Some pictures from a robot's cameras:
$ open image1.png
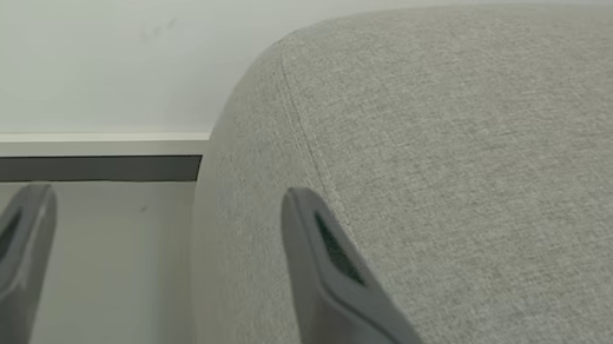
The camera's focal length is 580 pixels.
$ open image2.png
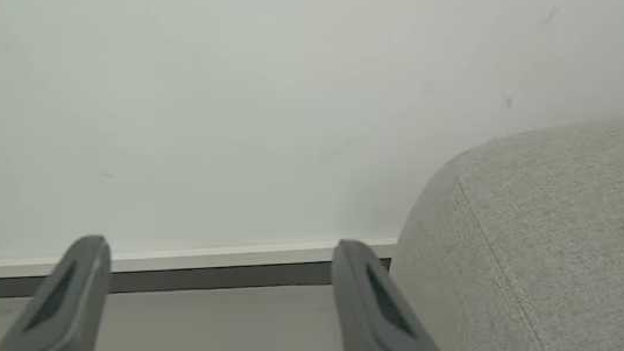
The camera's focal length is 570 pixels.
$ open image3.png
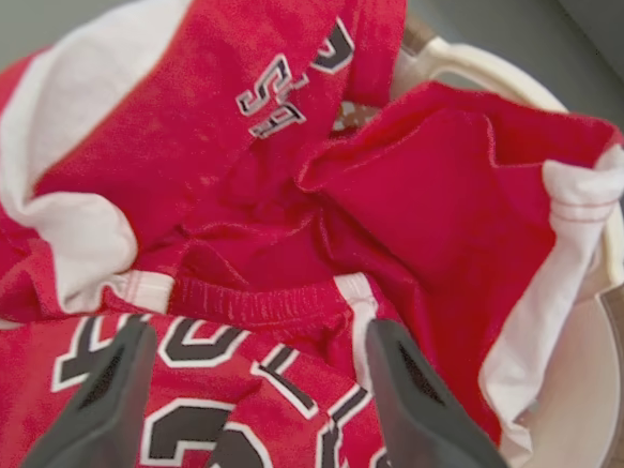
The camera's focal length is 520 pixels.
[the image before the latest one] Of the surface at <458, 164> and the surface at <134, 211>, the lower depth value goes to the surface at <458, 164>.
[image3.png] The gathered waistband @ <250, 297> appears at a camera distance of 22.6 centimetres.
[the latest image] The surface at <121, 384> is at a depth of 8.2 centimetres.
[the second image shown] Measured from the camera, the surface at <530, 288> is 31.3 centimetres away.
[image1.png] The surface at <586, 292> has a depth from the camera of 19.5 centimetres.
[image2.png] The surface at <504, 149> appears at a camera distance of 43.2 centimetres.
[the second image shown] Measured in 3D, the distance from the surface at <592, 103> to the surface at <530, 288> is 44.6 centimetres.
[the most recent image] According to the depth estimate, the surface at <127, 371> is 8.5 centimetres from the camera.
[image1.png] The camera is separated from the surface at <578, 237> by 21.0 centimetres.
